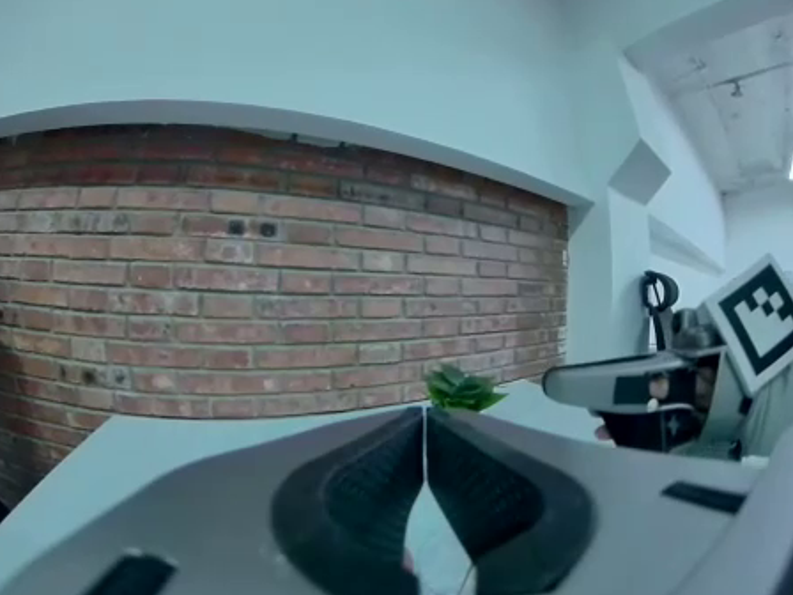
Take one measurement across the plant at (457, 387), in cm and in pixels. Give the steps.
True span ≈ 13.2 cm
Opposite edges: (426, 385), (495, 390)
Span in the image = √((495 - 426)² + (390 - 385)²) = 69 px
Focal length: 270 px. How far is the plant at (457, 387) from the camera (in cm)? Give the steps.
Distance = focal length · true span / span in the image = 270 · 13.2 / 69 = 51.7 cm
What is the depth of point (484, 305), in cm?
82.1
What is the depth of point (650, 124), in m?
0.815
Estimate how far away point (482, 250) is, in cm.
82.6
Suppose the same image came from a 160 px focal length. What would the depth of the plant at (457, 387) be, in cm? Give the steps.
Distance = focal length · true span / span in the image = 160 · 13.2 / 69 = 30.6 cm
